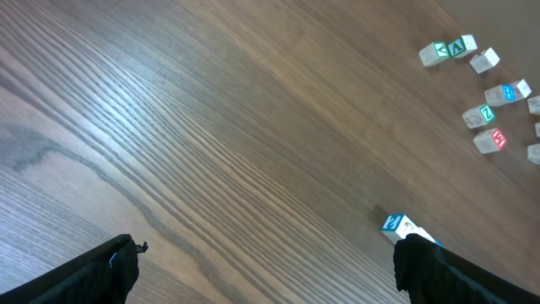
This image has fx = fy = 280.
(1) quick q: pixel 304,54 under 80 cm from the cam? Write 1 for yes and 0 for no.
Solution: 1
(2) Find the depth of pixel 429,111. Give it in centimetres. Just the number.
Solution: 46.6
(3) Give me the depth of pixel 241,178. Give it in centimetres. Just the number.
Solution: 33.6
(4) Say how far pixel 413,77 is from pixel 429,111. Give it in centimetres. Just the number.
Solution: 6.5
